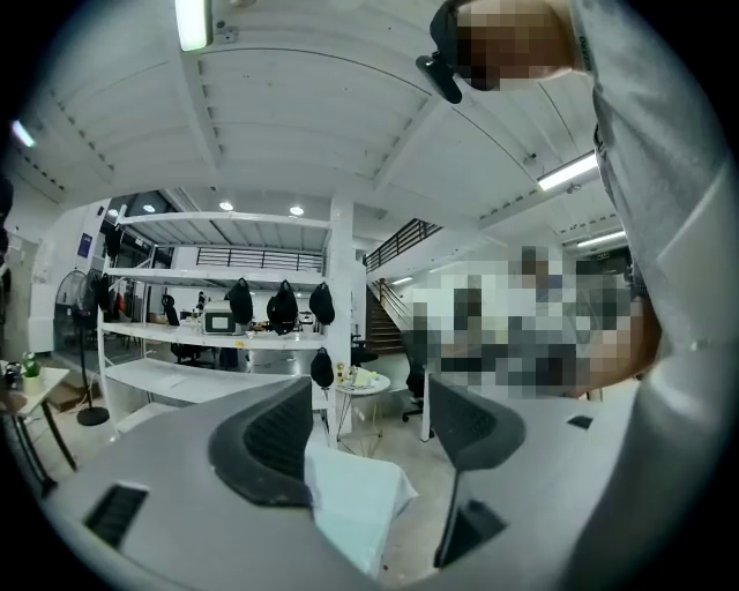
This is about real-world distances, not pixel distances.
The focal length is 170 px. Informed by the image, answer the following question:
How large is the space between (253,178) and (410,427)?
10.503 ft

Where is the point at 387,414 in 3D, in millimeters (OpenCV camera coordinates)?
(204, 1406, 1773)

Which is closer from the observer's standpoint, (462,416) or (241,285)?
(462,416)

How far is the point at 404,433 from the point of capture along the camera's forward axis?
145.4 cm

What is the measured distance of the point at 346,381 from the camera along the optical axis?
1250 millimetres

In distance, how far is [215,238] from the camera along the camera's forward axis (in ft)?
4.035

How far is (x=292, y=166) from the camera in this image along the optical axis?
1.597 meters

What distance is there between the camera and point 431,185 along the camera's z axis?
194.0cm

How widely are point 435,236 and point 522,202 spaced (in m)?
1.895

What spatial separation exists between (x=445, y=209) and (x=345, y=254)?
5.934 ft

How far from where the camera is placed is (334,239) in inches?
46.74

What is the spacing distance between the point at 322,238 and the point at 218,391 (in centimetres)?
142.5

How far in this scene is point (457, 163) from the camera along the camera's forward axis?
5.011 ft

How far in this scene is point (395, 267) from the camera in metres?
5.509

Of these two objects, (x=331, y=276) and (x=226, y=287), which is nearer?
(x=331, y=276)

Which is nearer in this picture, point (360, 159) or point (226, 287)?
point (226, 287)

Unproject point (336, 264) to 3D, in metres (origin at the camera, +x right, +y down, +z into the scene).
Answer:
(-0.230, -0.202, 1.182)

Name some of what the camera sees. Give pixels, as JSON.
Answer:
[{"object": "table", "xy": [352, 515]}]
